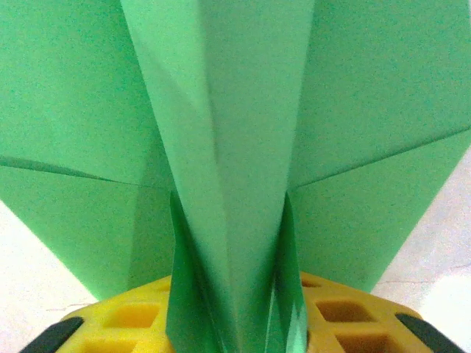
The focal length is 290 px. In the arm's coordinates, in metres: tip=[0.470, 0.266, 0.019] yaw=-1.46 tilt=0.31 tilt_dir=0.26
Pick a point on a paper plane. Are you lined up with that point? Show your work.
Paper plane: at (243, 147)
Going straight down, the gripper lands at: (236, 286)
Error right in the picture ~ 0.003 m
Error up in the picture ~ 0.046 m
Picture right, in the arm's axes = (cos(yaw), sin(yaw)) = (cos(-1.46), sin(-1.46)) = (0.111, -0.994)
Picture up, in the arm's axes = (-sin(yaw), cos(yaw)) = (0.994, 0.111)
Move = error right * picture right + error up * picture up = 0.003 * (0.111, -0.994) + 0.046 * (0.994, 0.111) = (0.046, 0.002) m
Target = tip + move = (0.470, 0.266) + (0.046, 0.002) = (0.516, 0.268) m
Length of the move = sqrt(0.046**2 + 0.002**2) = 0.046 m
Lined up (within 0.02 m)? 0.046 >= 0.02, so no
